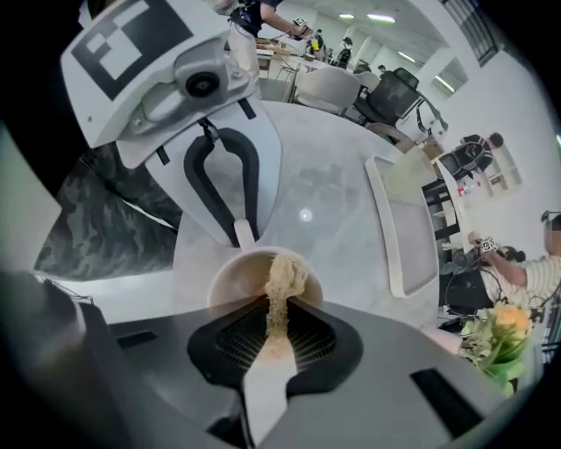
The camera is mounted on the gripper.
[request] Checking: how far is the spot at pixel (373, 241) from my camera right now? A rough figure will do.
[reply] About 219 millimeters
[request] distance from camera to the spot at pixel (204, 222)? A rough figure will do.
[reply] About 90 millimeters
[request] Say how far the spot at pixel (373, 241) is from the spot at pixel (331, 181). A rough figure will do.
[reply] About 139 millimeters
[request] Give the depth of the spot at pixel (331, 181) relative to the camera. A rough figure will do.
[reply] About 231 millimeters
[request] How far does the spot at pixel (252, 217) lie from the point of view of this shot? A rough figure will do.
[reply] About 101 millimeters
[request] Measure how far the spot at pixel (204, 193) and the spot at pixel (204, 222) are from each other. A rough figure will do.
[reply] About 21 millimeters
